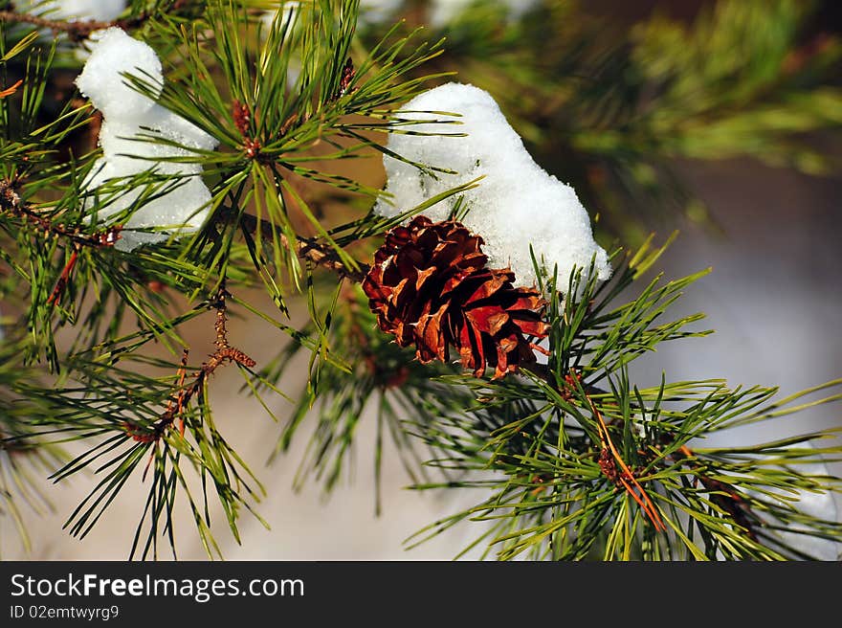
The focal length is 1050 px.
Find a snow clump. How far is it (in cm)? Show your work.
Location: (500, 189)
Opposite edges: (399, 112), (606, 279)
Apparent size = sqrt((606 - 399)^2 + (279 - 112)^2) = 266 px
True size ≈ 7.0 cm
Depth = focal length * true size / apparent size = 1050 * 7.0 / 266 = 27.6 cm
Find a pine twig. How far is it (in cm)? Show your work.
Location: (198, 378)
Opposite edges: (146, 441), (229, 294)
Apparent size = sqrt((229 - 146)^2 + (441 - 294)^2) = 169 px
True size ≈ 4.2 cm
Depth = focal length * true size / apparent size = 1050 * 4.2 / 169 = 26.1 cm
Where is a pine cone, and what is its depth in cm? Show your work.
Location: (453, 299)
Opposite edges: (378, 251), (533, 352)
Apparent size = sqrt((533 - 378)^2 + (352 - 251)^2) = 185 px
True size ≈ 4.7 cm
Depth = focal length * true size / apparent size = 1050 * 4.7 / 185 = 26.7 cm
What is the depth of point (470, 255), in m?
0.27
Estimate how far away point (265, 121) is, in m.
0.25
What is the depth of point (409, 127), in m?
0.28
